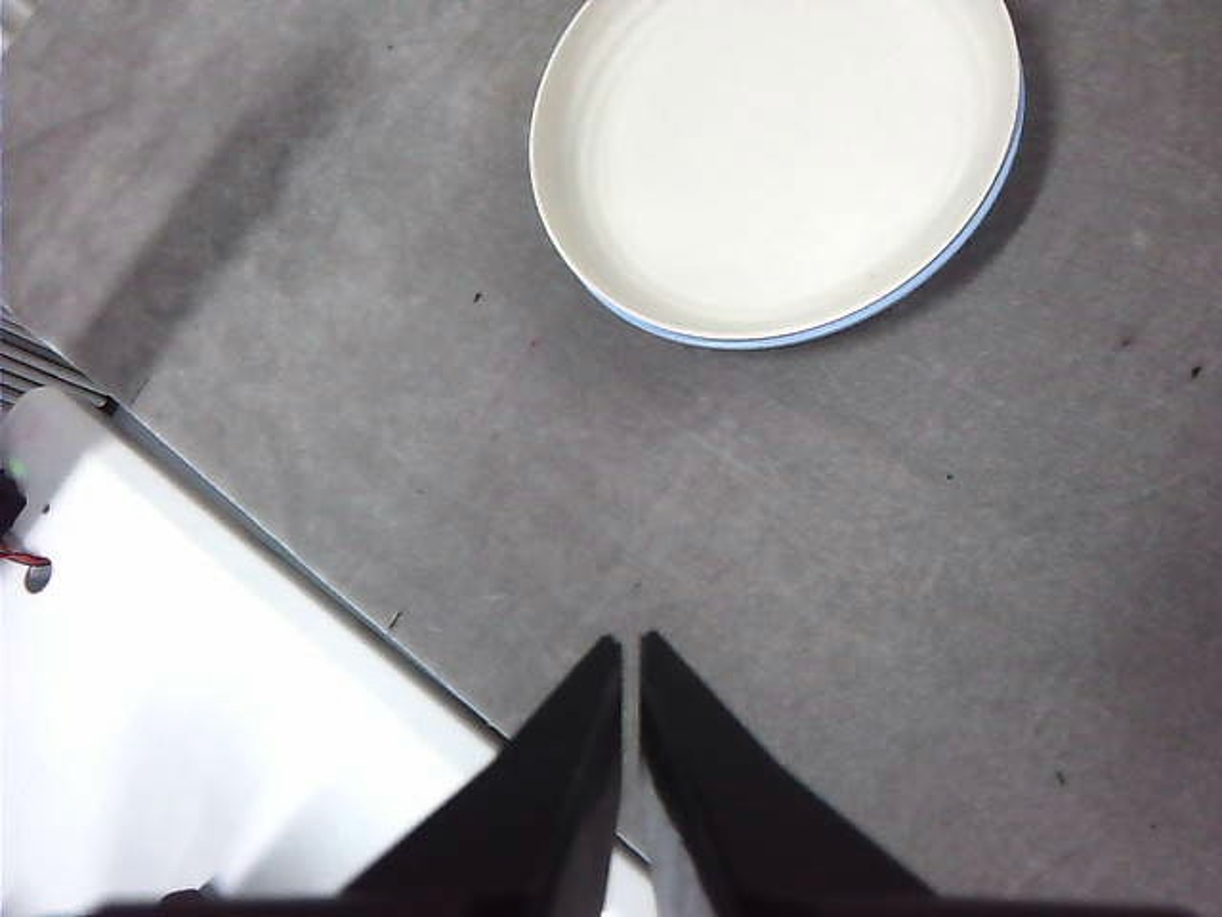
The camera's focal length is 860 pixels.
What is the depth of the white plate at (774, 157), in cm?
35.3
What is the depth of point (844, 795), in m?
0.303
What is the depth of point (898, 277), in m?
0.329
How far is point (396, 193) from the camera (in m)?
0.457
